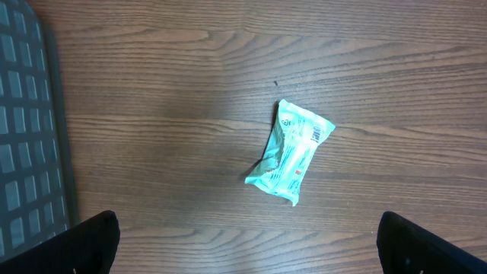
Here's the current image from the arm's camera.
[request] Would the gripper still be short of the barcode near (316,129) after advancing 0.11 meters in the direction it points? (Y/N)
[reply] Y
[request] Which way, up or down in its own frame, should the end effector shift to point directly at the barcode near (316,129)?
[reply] down
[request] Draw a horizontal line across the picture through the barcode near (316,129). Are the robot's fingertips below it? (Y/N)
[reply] Y
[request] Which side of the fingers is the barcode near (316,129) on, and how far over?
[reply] 0.097 meters to the right
